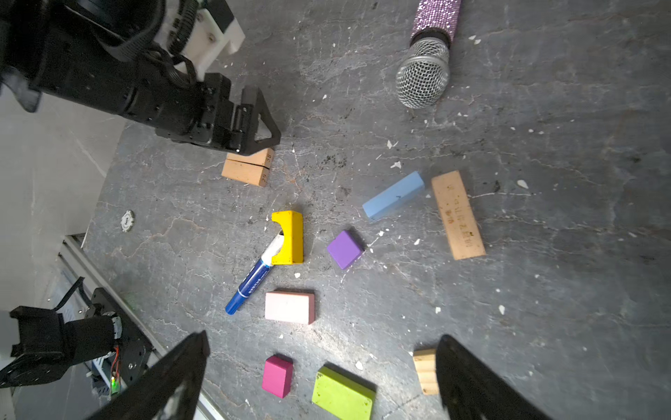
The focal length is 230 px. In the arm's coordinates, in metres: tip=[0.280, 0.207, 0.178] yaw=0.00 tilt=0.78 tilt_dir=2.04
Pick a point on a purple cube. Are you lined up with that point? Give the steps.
Purple cube: at (343, 248)
Spot straight below the gripper: (385, 294)
Gap right in the image ≈ -0.040 m
Gap up in the image ≈ 0.045 m
Image right, in the arm's axes = (cos(yaw), sin(yaw)) = (cos(0.00), sin(0.00)) = (1.000, 0.000)
Image up, in the arm's axes = (-sin(yaw), cos(yaw)) = (0.000, 1.000)
Move = gap right × image right + gap up × image up = -0.040 × (1.000, 0.000) + 0.045 × (0.000, 1.000) = (-0.040, 0.045) m
New position = tip + move = (0.280, 0.207) + (-0.040, 0.045) = (0.240, 0.252) m
Distance to move = √((-0.040)² + 0.045²) = 0.060 m
Lined up (within 0.02 m)? 0.060 ≥ 0.02, so no
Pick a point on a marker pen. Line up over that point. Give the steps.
Marker pen: at (264, 264)
Spot straight below the gripper: (385, 294)
Gap right in the image ≈ -0.142 m
Gap up in the image ≈ 0.030 m
Image right, in the arm's axes = (cos(yaw), sin(yaw)) = (cos(0.00), sin(0.00)) = (1.000, 0.000)
Image up, in the arm's axes = (-sin(yaw), cos(yaw)) = (0.000, 1.000)
Move = gap right × image right + gap up × image up = -0.142 × (1.000, 0.000) + 0.030 × (0.000, 1.000) = (-0.142, 0.030) m
New position = tip + move = (0.280, 0.207) + (-0.142, 0.030) = (0.138, 0.237) m
Distance to move = √((-0.142)² + 0.030²) = 0.145 m
Lined up already (within 0.02 m)? 0.145 ≥ 0.02, so no
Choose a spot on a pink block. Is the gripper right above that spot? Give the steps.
Pink block: at (278, 371)
Spot straight below the gripper: (385, 294)
Gap right in the image ≈ -0.122 m
Gap up in the image ≈ -0.080 m
Image right, in the arm's axes = (cos(yaw), sin(yaw)) = (cos(0.00), sin(0.00)) = (1.000, 0.000)
Image up, in the arm's axes = (-sin(yaw), cos(yaw)) = (0.000, 1.000)
Move = gap right × image right + gap up × image up = -0.122 × (1.000, 0.000) + (-0.080) × (0.000, 1.000) = (-0.122, -0.080) m
New position = tip + move = (0.280, 0.207) + (-0.122, -0.080) = (0.158, 0.127) m
Distance to move = √((-0.122)² + (-0.080)²) = 0.146 m
Lined up (within 0.02 m)? 0.146 ≥ 0.02, so no
